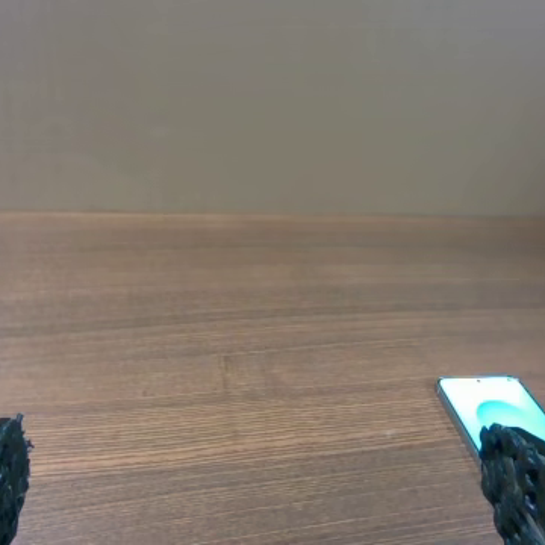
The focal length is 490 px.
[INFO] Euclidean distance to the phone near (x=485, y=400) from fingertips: 321 mm.
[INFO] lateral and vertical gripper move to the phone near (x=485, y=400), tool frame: 164 mm to the right and 173 mm down.
